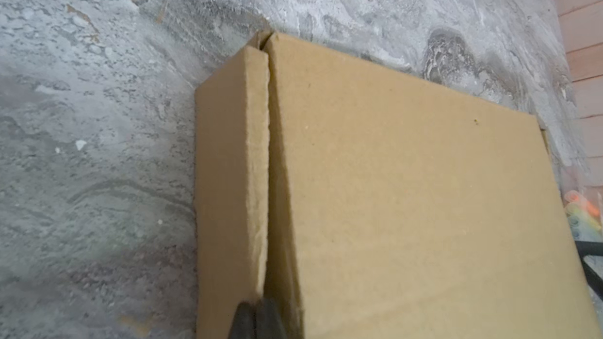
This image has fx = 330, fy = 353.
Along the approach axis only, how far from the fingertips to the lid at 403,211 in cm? 4.3
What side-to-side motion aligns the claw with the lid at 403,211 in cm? 6.2 right
